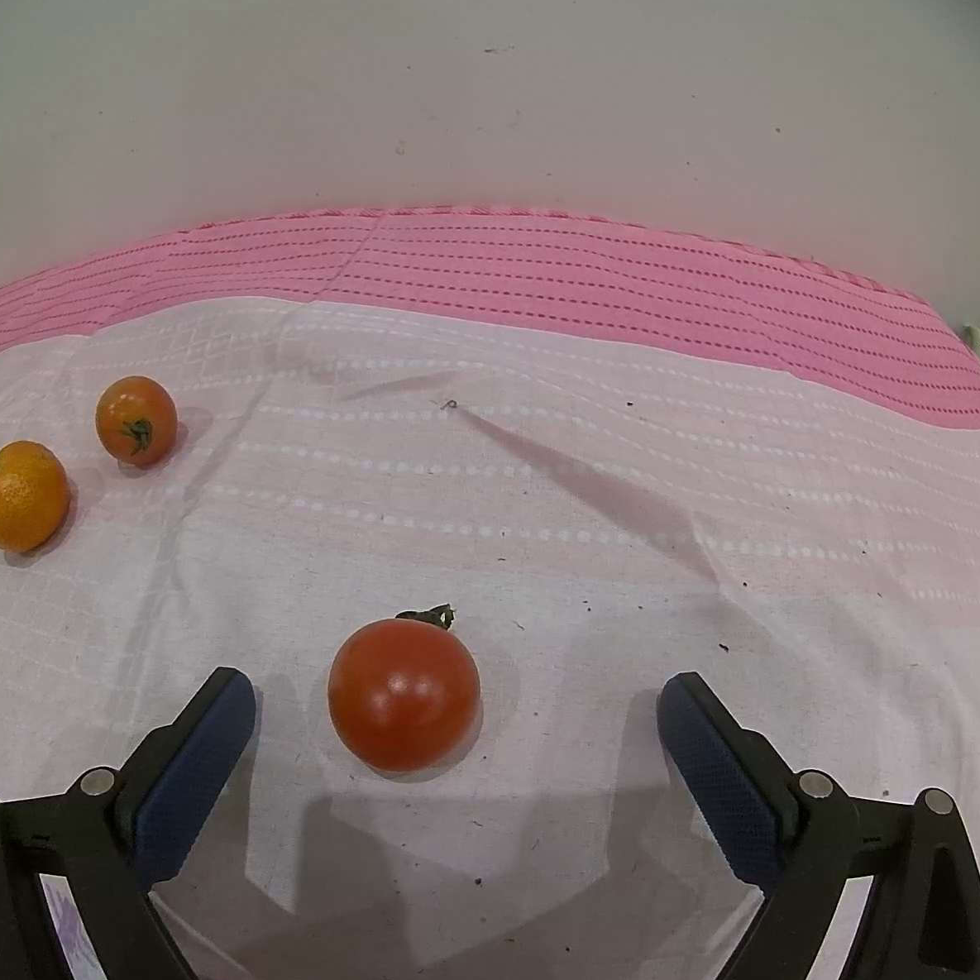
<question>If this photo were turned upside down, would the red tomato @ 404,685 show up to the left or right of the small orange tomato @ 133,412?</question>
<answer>Left</answer>
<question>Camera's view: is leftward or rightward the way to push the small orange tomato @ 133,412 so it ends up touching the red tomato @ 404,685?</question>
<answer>Rightward</answer>
